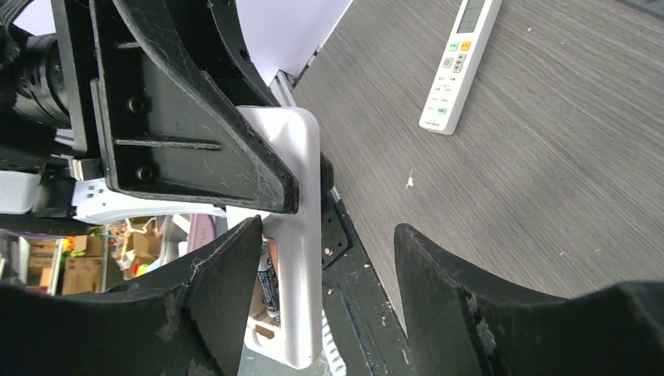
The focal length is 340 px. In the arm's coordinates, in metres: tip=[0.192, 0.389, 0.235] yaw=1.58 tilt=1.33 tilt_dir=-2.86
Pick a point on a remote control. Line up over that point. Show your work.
Remote control: at (436, 117)
Going straight down, the gripper lands at: (326, 227)
Error right in the picture ≈ -0.049 m, after correcting for the viewing angle (in raw pixels, the point is right of the landing spot)
Error up in the picture ≈ 0.154 m
Picture right, in the arm's axes = (cos(yaw), sin(yaw)) = (cos(1.58), sin(1.58)) = (-0.009, 1.000)
Picture up, in the arm's axes = (-sin(yaw), cos(yaw)) = (-1.000, -0.009)
Move = error right * picture right + error up * picture up = -0.049 * (-0.009, 1.000) + 0.154 * (-1.000, -0.009) = (-0.154, -0.050) m
Goal = tip + move = (0.192, 0.389) + (-0.154, -0.050) = (0.038, 0.339) m
Distance to move = sqrt((-0.154)^2 + (-0.050)^2) = 0.162 m
Lined up before the move (within 0.02 m)? 0.162 >= 0.02, so no
